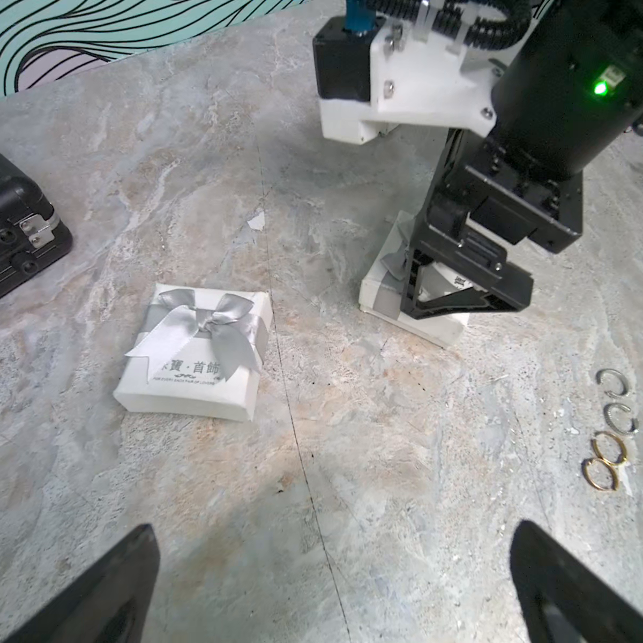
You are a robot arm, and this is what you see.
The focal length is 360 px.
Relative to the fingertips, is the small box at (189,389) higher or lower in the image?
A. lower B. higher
B.
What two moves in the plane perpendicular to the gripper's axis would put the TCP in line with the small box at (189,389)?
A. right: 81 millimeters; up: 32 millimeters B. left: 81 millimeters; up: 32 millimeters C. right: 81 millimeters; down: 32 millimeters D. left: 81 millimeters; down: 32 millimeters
D.
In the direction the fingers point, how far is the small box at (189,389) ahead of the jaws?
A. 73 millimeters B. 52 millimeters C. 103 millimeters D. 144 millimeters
C.
